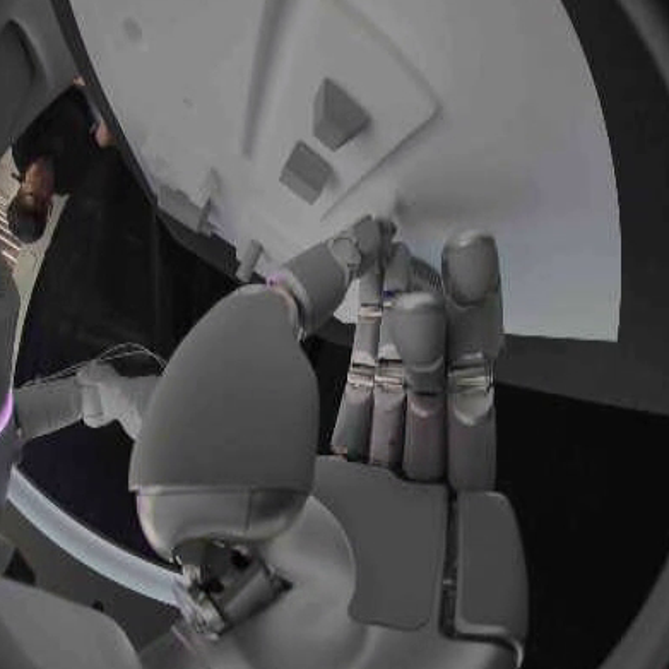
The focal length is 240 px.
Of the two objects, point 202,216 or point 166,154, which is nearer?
point 166,154

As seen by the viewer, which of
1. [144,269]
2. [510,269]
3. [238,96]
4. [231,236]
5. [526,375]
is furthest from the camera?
[144,269]

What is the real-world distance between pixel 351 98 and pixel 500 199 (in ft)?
0.248

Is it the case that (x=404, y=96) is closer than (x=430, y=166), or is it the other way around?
(x=404, y=96)

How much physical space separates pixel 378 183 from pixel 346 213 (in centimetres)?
3.9

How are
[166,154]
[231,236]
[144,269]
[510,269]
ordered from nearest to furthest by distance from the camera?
[510,269], [166,154], [231,236], [144,269]

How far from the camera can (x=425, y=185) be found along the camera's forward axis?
10.3 centimetres

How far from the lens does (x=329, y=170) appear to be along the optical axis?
10.9 centimetres

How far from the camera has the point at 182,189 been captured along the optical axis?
19.3cm

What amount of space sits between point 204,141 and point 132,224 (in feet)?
5.023

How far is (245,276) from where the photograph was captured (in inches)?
9.27

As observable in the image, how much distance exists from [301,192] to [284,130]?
29 millimetres

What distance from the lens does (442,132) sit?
0.075m

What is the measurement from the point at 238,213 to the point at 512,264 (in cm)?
24.6

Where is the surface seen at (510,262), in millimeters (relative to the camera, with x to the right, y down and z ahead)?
(105, -33, 112)

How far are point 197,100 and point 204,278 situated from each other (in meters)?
1.540

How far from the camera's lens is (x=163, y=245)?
108.7 cm

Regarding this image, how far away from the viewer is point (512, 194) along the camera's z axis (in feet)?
0.258

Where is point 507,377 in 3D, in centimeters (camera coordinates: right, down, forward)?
(22.1, 4.5, 24.8)

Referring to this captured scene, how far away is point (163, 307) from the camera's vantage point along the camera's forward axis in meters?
1.172

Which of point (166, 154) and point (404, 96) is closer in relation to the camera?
point (404, 96)

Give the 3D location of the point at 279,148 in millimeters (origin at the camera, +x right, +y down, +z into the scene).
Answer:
(-31, -85, 113)

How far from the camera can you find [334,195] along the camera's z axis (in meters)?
0.131
